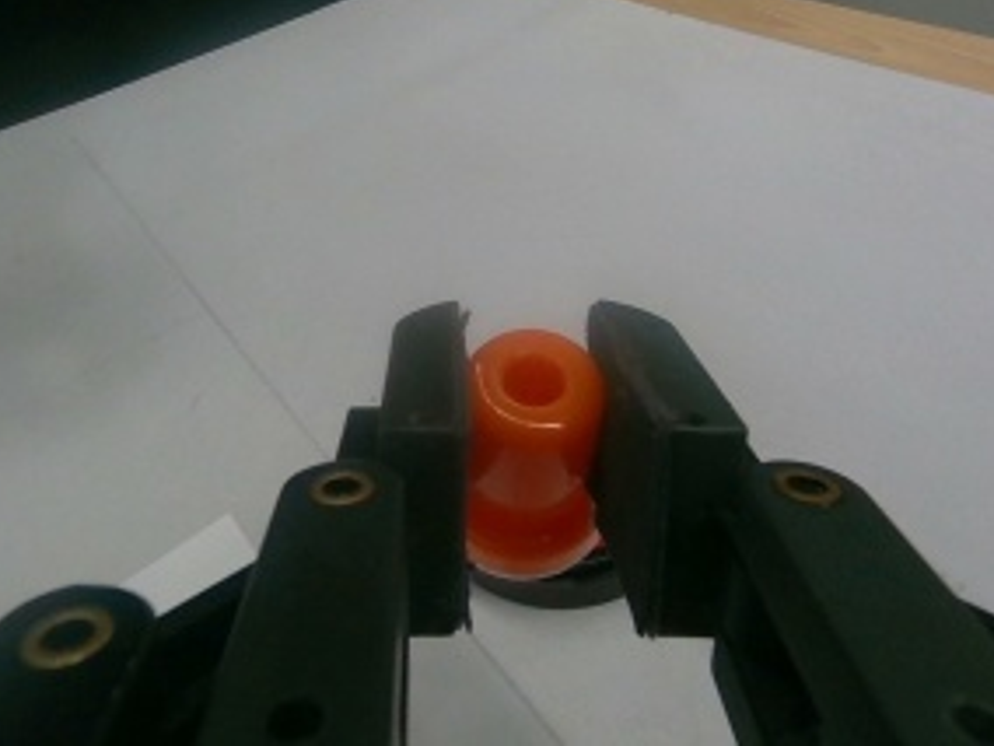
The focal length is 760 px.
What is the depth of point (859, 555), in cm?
6.1
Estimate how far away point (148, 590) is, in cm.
19.2
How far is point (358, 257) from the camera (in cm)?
28.9
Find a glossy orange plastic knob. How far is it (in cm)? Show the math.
Pixel: (530, 432)
Edge pixels: (532, 576), (538, 331)
Span in the image = sqrt((538 - 532)^2 + (576 - 331)^2) = 245 px
Physical span: about 3.1 cm
Depth = focal length * physical span / span in the image = 760 * 3.1 / 245 = 9.6 cm
